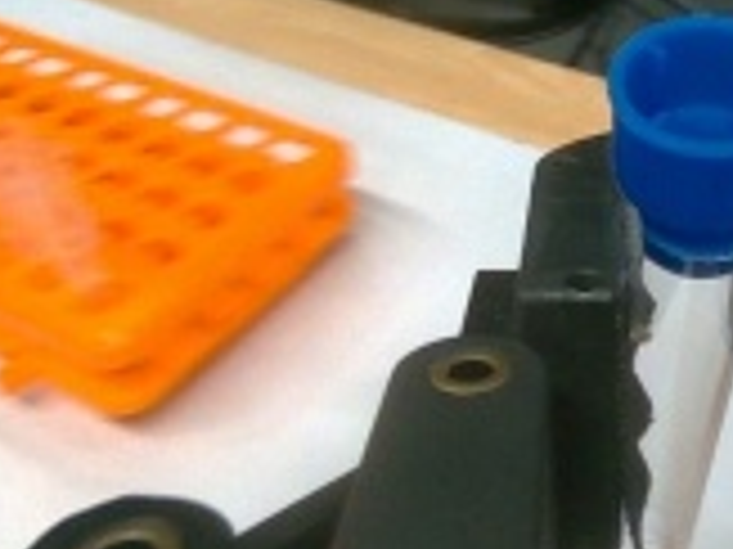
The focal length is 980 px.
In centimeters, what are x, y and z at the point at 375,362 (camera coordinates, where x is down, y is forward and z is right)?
(3.1, 36.4, 0.5)

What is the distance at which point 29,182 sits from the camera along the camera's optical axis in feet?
1.022

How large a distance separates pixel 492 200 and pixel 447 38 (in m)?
0.183

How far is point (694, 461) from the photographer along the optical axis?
0.094 meters

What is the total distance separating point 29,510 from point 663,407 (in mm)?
290

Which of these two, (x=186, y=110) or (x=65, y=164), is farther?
(x=186, y=110)

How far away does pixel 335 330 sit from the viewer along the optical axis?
379mm

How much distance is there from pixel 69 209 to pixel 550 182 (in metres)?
0.240

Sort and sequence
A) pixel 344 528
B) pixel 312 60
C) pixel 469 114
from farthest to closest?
pixel 312 60, pixel 469 114, pixel 344 528

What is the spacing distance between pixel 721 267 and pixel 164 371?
11.33 inches

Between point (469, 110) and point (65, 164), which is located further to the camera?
point (469, 110)

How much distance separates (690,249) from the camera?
0.252 feet

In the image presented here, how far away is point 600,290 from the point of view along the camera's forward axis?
2.87 inches

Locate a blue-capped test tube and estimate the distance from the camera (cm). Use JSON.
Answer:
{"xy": [699, 285], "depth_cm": 8.0}

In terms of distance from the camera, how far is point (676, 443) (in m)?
0.092

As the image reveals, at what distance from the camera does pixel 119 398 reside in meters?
0.344

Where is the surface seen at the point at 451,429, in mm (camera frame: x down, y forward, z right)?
(10, 65, 6)

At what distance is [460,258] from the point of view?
1.304ft
